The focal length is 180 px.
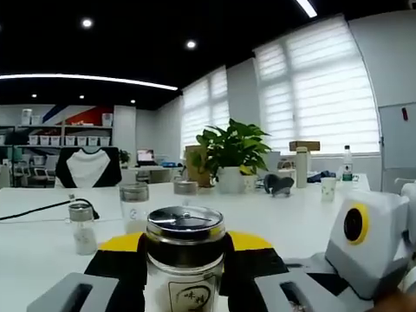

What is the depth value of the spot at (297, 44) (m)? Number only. 2.01
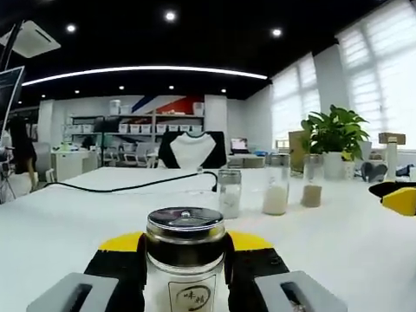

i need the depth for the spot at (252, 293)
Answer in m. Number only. 0.05
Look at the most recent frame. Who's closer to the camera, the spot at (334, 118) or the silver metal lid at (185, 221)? silver metal lid at (185, 221)
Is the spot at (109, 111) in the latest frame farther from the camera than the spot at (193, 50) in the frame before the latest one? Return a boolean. True
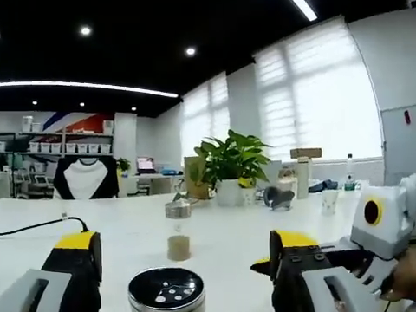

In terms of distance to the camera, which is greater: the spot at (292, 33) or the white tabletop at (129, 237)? spot at (292, 33)
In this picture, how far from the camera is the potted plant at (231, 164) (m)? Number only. 0.84
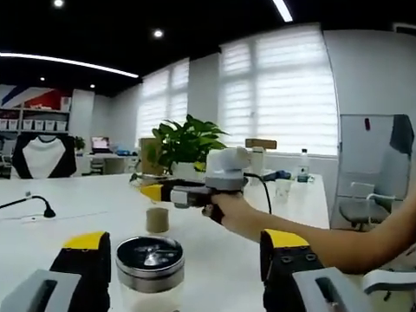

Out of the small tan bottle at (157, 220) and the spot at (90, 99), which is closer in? small tan bottle at (157, 220)
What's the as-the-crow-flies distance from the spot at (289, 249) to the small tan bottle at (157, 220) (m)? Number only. 0.34
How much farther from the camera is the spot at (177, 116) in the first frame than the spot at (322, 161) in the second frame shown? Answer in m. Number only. 4.16
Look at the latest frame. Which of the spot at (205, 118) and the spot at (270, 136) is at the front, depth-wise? spot at (270, 136)
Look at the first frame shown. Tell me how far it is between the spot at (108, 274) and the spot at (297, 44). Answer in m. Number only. 2.87
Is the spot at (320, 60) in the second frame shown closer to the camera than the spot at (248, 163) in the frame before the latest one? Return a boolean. False
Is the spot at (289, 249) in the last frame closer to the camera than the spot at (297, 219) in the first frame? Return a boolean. True
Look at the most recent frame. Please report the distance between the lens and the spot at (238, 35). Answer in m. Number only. 2.41
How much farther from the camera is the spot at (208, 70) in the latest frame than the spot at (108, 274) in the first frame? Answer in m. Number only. 2.73
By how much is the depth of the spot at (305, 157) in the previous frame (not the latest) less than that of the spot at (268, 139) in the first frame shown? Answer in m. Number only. 1.63
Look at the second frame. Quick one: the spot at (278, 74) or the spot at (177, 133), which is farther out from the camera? spot at (278, 74)
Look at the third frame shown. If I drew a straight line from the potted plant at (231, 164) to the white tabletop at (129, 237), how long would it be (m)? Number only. 0.55
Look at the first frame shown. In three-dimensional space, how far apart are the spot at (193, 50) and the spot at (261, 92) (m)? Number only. 1.55
